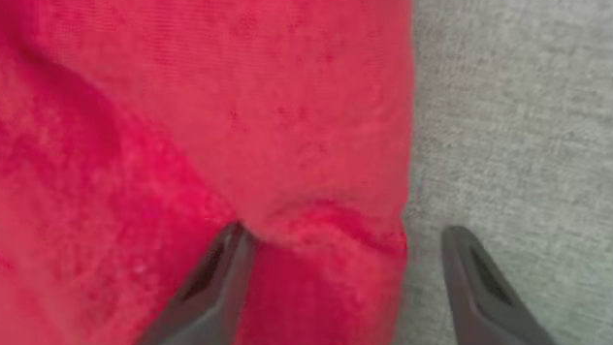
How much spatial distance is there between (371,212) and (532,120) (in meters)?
0.037

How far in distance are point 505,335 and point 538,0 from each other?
6.3 centimetres

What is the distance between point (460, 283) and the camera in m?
0.087

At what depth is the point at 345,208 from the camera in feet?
0.324

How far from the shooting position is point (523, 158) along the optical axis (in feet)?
0.311

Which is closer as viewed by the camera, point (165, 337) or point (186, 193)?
point (165, 337)

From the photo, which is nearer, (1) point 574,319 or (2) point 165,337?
(2) point 165,337

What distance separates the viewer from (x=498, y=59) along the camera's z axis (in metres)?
0.094

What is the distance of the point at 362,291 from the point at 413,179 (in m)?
0.027

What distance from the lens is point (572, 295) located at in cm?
9.4

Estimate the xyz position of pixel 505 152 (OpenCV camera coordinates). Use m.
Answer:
(0.041, -0.004, 0.096)

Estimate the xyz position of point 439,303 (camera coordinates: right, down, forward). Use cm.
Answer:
(3.0, 3.0, 10.6)

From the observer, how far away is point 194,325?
3.01 inches

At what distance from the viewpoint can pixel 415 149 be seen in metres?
0.102

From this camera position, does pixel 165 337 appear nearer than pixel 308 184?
Yes

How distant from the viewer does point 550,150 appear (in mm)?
93

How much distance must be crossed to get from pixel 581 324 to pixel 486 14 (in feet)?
0.218

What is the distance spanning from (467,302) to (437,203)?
26 millimetres

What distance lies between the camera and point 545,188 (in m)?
0.094

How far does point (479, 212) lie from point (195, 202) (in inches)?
2.44

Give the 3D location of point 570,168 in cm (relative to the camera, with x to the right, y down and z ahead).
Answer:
(5.2, -0.1, 9.2)
